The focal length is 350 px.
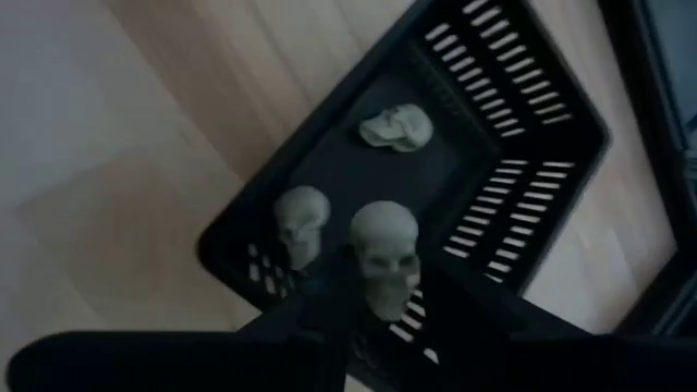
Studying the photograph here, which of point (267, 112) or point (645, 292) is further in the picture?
point (645, 292)

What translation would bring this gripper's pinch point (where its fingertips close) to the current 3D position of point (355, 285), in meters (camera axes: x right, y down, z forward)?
(-0.010, 0.005, -0.016)

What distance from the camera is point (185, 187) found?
5.74 inches

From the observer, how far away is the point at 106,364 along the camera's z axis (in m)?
0.037

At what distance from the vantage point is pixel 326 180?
167 mm

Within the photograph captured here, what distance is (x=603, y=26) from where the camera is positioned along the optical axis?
0.838 ft

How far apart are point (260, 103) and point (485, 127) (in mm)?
124

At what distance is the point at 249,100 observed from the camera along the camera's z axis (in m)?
0.155

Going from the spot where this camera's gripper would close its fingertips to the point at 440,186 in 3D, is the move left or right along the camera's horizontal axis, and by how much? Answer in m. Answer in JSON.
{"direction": "right", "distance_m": 0.037}

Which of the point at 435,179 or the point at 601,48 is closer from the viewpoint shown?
the point at 435,179

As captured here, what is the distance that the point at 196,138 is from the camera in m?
0.147

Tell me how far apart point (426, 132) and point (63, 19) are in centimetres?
15.4

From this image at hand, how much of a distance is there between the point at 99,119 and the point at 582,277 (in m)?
0.298

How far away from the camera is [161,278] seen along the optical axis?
143mm

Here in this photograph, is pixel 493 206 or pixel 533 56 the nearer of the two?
pixel 533 56

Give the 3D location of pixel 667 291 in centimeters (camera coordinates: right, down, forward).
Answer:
(24.6, 7.4, 27.6)

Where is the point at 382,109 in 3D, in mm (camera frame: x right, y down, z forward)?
(15, -44, 177)

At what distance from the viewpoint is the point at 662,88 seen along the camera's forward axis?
0.258 metres

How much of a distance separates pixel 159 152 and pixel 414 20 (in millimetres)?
110

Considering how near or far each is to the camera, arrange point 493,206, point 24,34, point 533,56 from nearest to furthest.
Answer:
point 24,34
point 533,56
point 493,206

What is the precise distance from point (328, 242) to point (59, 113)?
0.115 m

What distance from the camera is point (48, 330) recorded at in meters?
0.128

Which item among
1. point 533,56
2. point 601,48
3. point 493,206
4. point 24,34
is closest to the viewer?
point 24,34

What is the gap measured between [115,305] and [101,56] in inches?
3.75

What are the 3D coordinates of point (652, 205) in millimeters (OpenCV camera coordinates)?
(244, 7, 287)

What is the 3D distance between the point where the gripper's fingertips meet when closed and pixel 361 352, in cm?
4.4

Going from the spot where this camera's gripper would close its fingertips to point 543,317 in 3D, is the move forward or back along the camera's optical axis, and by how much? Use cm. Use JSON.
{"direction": "back", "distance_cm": 4.6}
